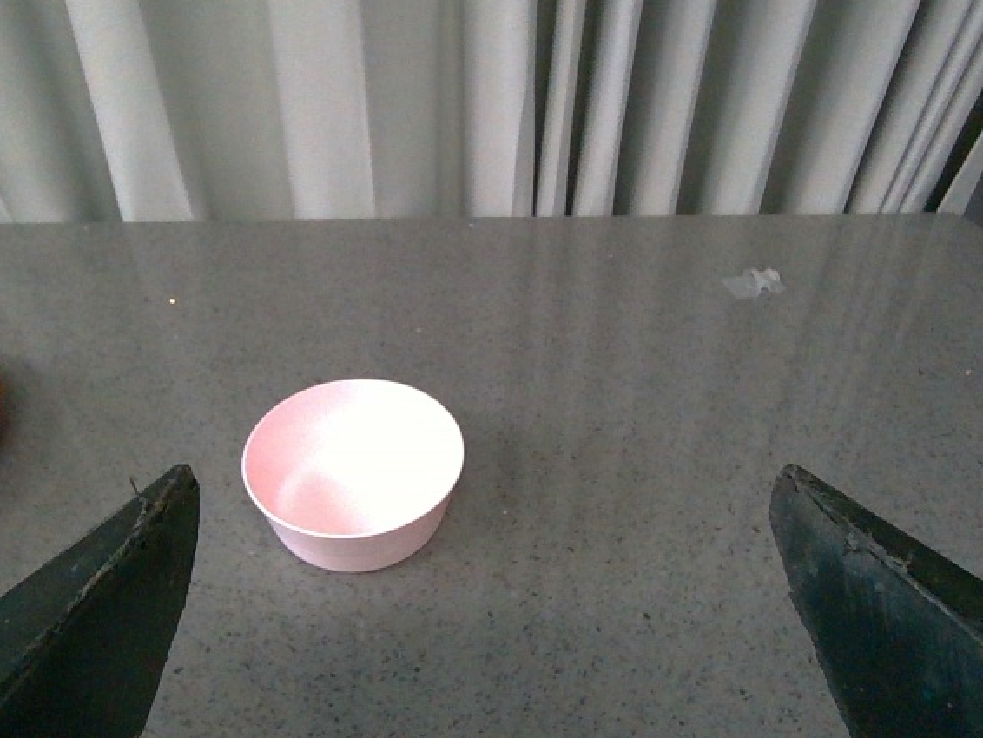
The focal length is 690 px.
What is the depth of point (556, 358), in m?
0.53
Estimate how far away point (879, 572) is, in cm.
7.8
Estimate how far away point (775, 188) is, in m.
0.74
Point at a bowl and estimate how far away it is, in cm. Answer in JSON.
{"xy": [353, 471], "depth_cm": 42.7}
